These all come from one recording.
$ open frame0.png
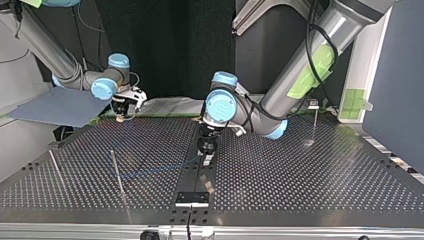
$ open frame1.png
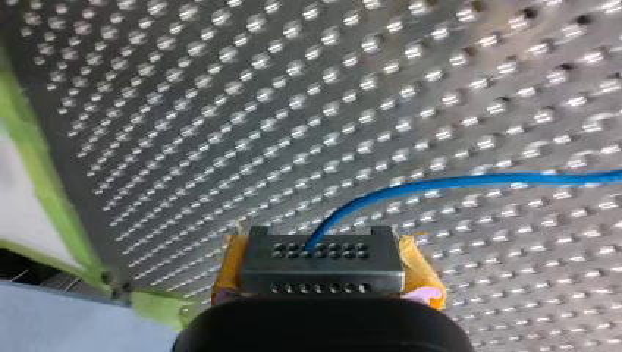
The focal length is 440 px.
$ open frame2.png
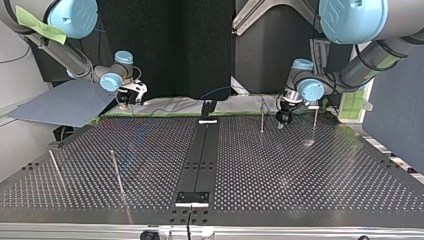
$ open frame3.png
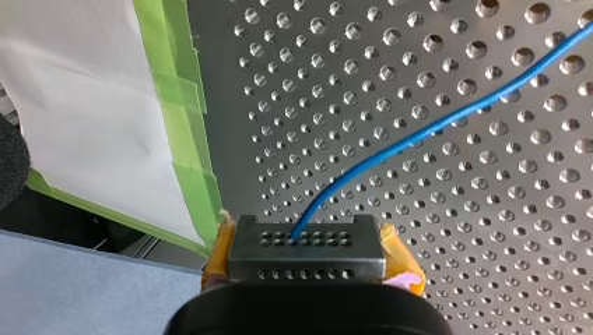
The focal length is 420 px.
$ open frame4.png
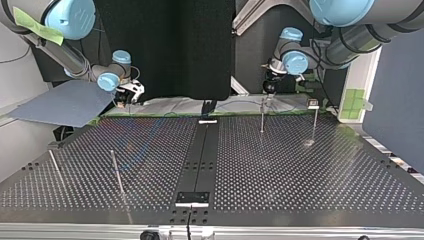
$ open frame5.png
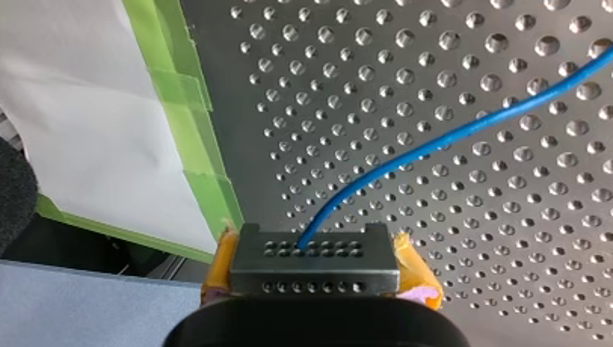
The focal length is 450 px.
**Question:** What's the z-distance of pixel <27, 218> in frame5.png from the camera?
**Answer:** roughly 51.1 cm

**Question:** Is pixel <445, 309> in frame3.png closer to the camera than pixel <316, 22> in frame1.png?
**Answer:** no

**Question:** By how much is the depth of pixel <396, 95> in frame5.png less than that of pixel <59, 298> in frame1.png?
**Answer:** 27.7 cm

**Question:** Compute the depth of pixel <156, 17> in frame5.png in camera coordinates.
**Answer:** roughly 26.9 cm

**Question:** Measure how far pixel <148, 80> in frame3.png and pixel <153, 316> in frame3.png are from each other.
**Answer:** roughly 32.6 cm

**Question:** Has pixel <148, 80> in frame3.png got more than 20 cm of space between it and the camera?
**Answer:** yes

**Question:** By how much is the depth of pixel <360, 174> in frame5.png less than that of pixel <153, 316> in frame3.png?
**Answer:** 22.9 cm

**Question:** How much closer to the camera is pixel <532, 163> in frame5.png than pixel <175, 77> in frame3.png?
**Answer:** 6.1 cm

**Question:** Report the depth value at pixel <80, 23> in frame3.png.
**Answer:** roughly 31.2 cm

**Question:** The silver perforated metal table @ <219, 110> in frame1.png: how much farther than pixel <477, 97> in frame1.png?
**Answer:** roughly 6.6 cm

